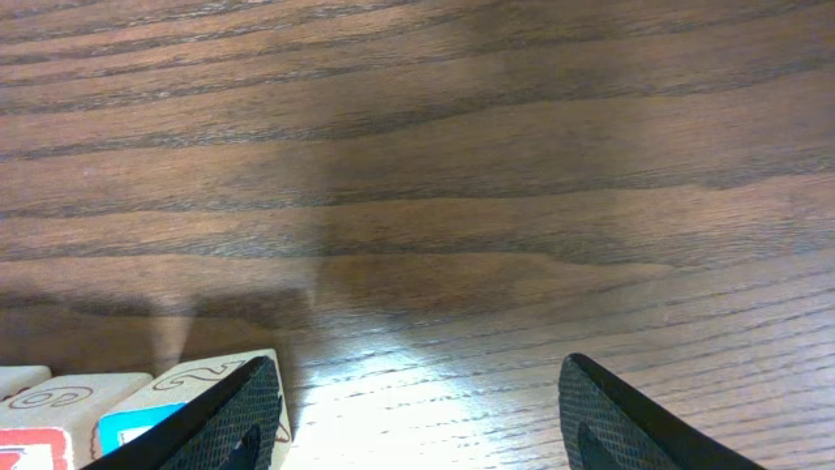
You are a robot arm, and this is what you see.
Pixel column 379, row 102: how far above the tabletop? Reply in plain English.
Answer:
Relative to the tabletop, the height of pixel column 379, row 102 is 0.0 inches.
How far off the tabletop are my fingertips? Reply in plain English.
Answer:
To bring its tips level with the tabletop, the hand must descend 1.0 inches.
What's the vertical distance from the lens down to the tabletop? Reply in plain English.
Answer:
The camera is 4.6 inches above the tabletop.
